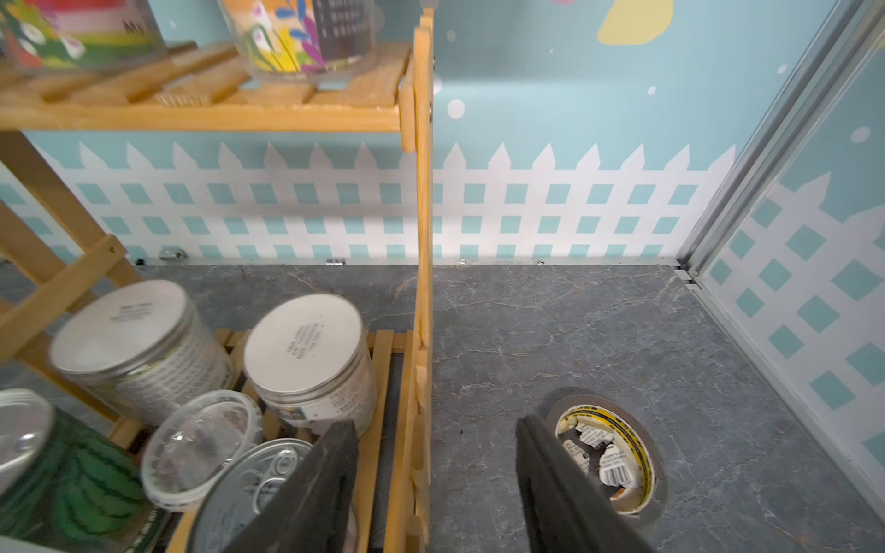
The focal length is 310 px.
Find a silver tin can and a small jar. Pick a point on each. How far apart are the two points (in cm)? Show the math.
Silver tin can: pixel (136, 346), depth ~ 22.8 cm
Small jar: pixel (299, 39), depth ~ 11.1 cm
Offset across the image ~ 21.6 cm
Depth offset = 22.8 - 11.1 = 11.7 cm
Total distance = sqrt(offset across the image**2 + depth offset**2) = sqrt(21.6**2 + 11.7**2) = 24.6 cm
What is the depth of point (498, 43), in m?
0.340
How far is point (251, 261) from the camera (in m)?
0.515
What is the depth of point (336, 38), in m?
0.114
